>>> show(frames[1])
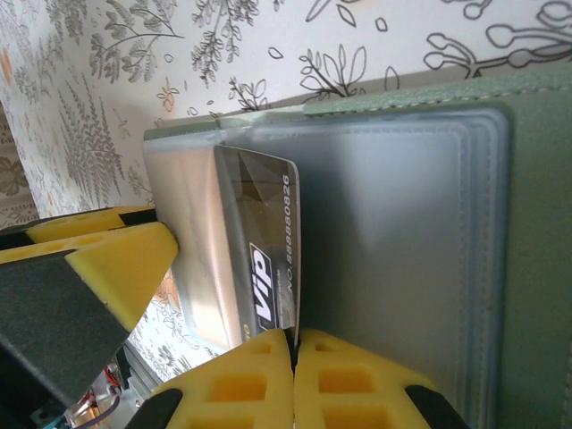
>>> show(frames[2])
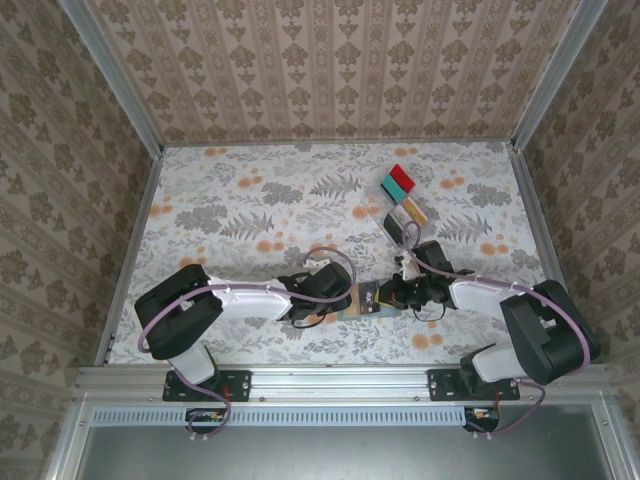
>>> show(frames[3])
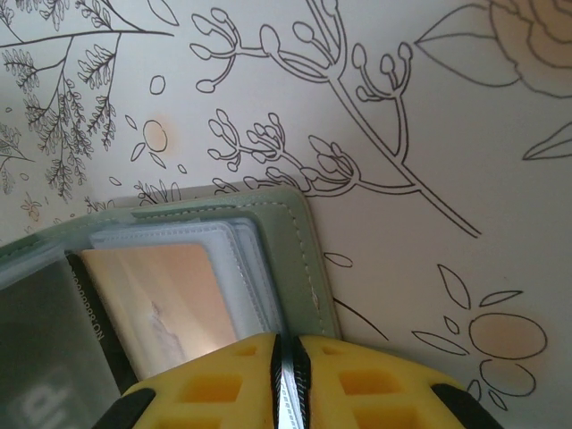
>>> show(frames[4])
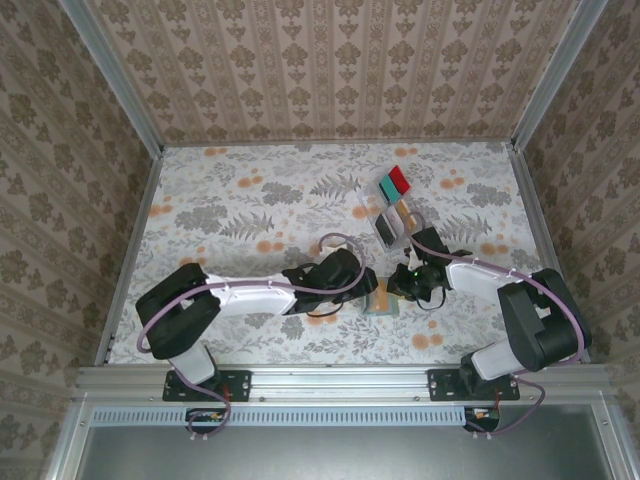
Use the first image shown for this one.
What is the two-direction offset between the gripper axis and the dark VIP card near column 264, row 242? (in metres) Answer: You'd go 0.008 m to the left and 0.021 m up.
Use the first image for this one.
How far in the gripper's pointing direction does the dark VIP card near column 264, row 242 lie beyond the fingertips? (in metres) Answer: 0.019 m more.
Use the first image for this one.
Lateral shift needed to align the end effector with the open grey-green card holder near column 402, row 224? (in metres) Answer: Something like 0.022 m to the right.
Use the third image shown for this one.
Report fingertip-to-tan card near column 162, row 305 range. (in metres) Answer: The fingertips are 0.044 m from the tan card near column 162, row 305.
